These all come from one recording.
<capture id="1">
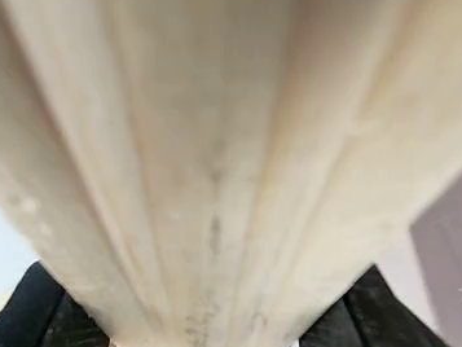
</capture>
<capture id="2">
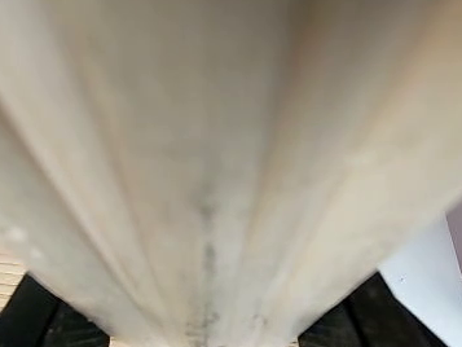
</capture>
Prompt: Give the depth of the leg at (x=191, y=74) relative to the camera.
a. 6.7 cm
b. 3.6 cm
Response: b. 3.6 cm

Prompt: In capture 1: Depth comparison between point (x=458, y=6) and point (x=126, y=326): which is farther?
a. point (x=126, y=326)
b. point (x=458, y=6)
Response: a. point (x=126, y=326)

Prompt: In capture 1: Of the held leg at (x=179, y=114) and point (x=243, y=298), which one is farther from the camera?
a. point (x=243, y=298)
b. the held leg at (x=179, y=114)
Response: a. point (x=243, y=298)

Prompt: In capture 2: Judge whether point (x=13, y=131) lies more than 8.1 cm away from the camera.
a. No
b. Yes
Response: a. No

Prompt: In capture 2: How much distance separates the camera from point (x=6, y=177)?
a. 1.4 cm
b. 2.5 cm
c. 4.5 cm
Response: c. 4.5 cm

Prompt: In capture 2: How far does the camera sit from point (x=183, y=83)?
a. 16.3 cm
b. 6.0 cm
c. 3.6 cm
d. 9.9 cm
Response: c. 3.6 cm

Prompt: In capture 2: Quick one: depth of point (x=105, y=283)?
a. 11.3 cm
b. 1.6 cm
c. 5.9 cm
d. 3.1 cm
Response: c. 5.9 cm

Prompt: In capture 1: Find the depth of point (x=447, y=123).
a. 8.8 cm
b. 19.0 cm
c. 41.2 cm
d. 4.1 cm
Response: d. 4.1 cm

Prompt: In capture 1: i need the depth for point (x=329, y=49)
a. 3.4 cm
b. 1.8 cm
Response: a. 3.4 cm

